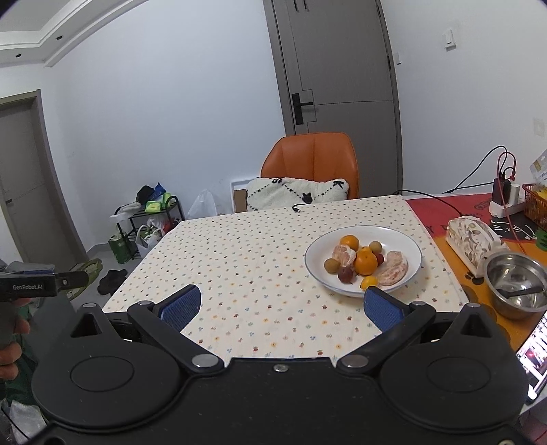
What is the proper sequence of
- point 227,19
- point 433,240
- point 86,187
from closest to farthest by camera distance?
1. point 433,240
2. point 227,19
3. point 86,187

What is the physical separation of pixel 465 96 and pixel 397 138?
939 millimetres

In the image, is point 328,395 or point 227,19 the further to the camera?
point 227,19

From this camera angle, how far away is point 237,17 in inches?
55.48

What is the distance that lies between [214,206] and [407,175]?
1451mm

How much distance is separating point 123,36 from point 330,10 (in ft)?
5.703

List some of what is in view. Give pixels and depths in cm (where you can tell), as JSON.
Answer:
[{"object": "white plate", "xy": [403, 243], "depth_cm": 43.2}, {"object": "patterned tissue box", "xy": [474, 241], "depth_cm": 35.2}, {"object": "orange chair", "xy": [311, 164], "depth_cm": 115.8}, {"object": "orange basket", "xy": [537, 205]}, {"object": "dotted tablecloth", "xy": [256, 267], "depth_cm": 50.1}, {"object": "steel bowl", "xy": [516, 286]}]

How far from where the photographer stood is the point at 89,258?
2288 mm

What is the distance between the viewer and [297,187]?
1082mm

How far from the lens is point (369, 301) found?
123 mm

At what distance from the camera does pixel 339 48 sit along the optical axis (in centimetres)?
147.2

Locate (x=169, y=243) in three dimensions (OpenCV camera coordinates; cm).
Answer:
(-31.4, 4.8, 66.7)

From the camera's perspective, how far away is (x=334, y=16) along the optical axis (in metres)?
1.358

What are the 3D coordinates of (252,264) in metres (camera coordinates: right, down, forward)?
(-0.059, 0.077, 0.514)

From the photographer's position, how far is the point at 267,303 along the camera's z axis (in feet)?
1.317

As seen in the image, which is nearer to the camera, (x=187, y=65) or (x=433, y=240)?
(x=433, y=240)

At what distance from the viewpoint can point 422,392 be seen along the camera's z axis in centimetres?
4.0

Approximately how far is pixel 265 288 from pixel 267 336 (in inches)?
4.45
